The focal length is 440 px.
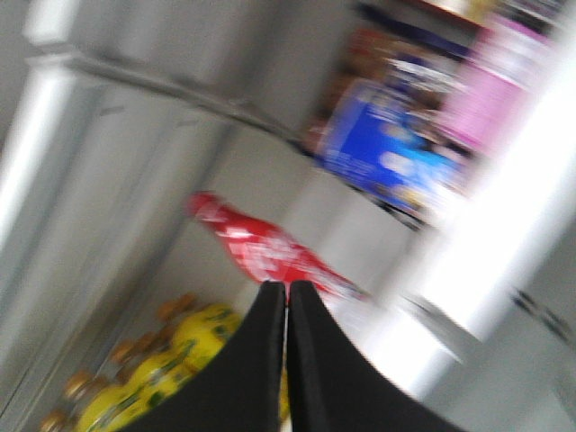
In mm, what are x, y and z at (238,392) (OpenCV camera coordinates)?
(-8, 29, 67)

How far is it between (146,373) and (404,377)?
0.336 metres

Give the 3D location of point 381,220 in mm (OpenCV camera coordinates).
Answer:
(131, 27, 637)

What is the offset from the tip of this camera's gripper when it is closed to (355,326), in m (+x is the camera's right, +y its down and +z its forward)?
(0.052, 0.068, 0.233)

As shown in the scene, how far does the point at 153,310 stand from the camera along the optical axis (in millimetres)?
722

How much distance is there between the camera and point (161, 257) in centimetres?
68.9

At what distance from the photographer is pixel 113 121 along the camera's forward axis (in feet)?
1.035

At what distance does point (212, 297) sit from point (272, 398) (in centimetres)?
66.6

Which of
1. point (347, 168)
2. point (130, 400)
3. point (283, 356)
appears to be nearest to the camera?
point (283, 356)

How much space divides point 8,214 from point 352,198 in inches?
18.12

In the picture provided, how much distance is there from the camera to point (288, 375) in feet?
0.340

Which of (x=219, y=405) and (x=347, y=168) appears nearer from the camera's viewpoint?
(x=219, y=405)

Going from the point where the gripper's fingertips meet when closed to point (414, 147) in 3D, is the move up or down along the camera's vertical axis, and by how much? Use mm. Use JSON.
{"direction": "up", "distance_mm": 76}

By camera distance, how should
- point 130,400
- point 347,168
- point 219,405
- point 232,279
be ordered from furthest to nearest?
point 232,279
point 130,400
point 347,168
point 219,405

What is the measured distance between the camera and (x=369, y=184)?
405mm

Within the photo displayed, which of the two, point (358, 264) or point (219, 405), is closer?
point (219, 405)

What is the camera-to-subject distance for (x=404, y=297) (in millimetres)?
278

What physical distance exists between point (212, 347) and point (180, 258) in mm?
194

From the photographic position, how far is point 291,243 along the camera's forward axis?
0.372m

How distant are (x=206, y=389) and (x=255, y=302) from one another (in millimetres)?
34

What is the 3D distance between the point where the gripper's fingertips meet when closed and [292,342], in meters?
0.026

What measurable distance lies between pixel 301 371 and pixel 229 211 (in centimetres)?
32.5

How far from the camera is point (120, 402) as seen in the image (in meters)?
0.482

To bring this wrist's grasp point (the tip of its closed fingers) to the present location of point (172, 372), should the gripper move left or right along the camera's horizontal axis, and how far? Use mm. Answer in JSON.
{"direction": "left", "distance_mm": 135}

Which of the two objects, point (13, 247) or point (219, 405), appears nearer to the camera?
point (219, 405)

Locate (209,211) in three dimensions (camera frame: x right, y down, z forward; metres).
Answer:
(-0.071, 0.009, 0.395)

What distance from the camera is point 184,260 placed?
0.733 m
